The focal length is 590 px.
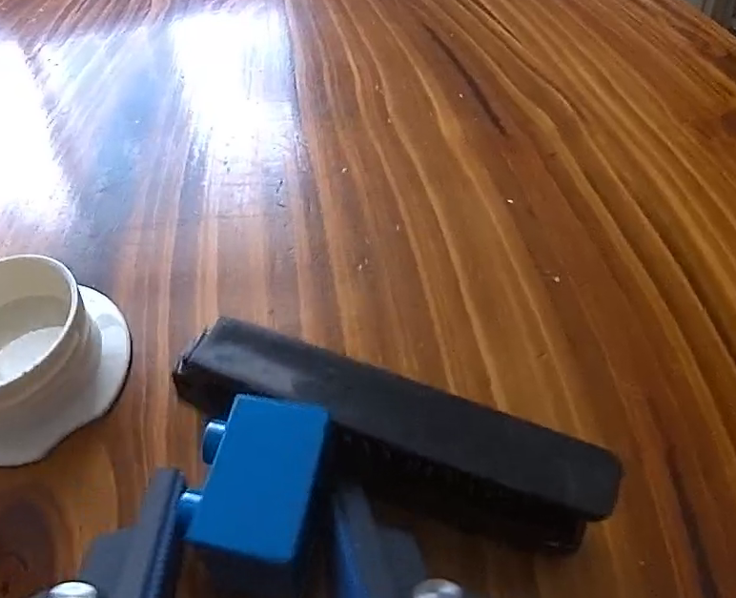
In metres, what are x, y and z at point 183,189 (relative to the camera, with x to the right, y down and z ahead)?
(-0.068, -0.042, 0.212)

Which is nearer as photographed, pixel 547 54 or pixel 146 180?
pixel 146 180

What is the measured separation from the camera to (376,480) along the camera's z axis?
0.123 meters

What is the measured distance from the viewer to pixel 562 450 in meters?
0.112

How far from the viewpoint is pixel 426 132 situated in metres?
0.242

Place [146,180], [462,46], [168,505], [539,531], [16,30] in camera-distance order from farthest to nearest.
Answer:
[16,30], [462,46], [146,180], [539,531], [168,505]

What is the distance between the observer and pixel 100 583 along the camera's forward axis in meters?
0.075

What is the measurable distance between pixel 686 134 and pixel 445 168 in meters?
0.145

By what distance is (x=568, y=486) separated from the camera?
0.350 ft

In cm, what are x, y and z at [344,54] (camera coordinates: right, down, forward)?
(-0.8, -13.1, 29.7)

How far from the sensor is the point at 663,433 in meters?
0.146

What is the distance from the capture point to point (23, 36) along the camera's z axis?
35.6cm

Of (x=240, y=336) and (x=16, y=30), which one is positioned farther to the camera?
(x=16, y=30)

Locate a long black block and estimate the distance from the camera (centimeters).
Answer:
[415,438], 11.3 centimeters

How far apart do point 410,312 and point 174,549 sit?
10.0cm

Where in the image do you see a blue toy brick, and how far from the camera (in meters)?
[262, 494], 0.098 meters

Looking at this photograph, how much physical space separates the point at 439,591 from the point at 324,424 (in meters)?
0.041

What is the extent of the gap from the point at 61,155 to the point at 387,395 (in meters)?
0.197

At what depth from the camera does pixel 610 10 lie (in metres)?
0.392
